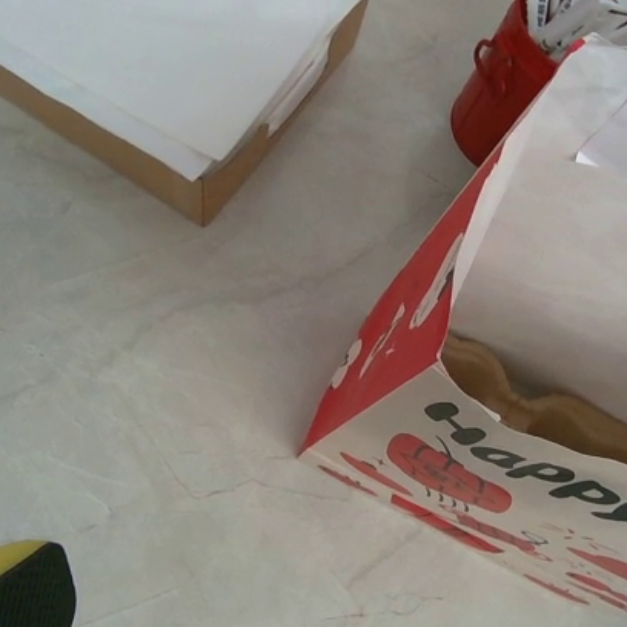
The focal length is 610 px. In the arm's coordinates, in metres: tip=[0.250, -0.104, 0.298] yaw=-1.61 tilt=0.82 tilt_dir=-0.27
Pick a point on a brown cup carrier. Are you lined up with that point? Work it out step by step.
Brown cup carrier: at (561, 418)
Going straight down, the gripper lands at: (233, 560)
Gap right in the picture ≈ 0.196 m
Gap up in the picture ≈ 0.083 m
Picture right, in the arm's axes = (cos(yaw), sin(yaw)) = (cos(-1.61), sin(-1.61)) = (-0.039, -0.999)
Picture up, in the arm's axes = (-sin(yaw), cos(yaw)) = (0.999, -0.039)
Move = gap right × picture right + gap up × picture up = 0.196 × (-0.039, -0.999) + 0.083 × (0.999, -0.039) = (0.075, -0.199) m
Target = tip + move = (0.250, -0.104) + (0.075, -0.199) = (0.325, -0.303) m
Length of the move = √(0.075² + (-0.199)²) = 0.213 m
Lined up (within 0.02 m)? 0.213 ≥ 0.02, so no
